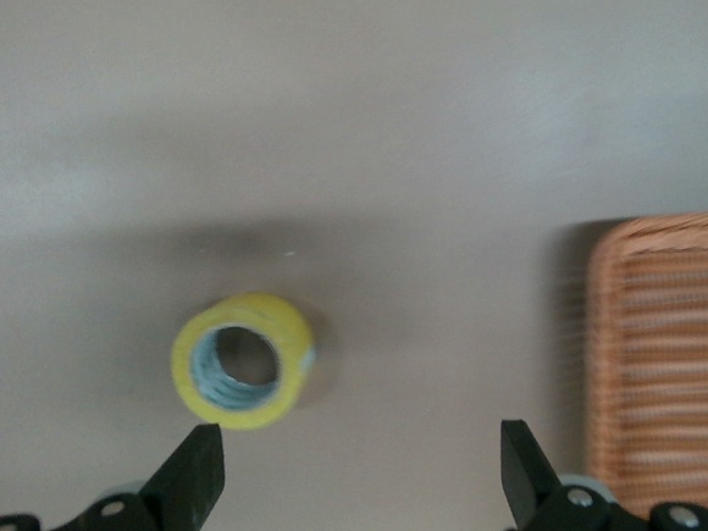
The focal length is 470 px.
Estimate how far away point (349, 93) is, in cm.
37.7
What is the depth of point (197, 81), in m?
0.38
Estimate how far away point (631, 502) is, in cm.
43.1
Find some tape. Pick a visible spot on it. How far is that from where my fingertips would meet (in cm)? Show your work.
Where the fingertips would meet: pixel (362, 430), depth: about 16.4 cm
Tape: pixel (221, 399), depth: about 37.1 cm
Ahead = object depth - fingertip depth = 37.1 - 16.4 = 20.7 cm
Right of the fingertips: about -12.5 cm
Down from the fingertips: about 5.2 cm
Total distance = sqrt(ahead^2 + right^2 + down^2) = sqrt(20.7^2 + (-12.5)^2 + 5.2^2) = 24.7 cm
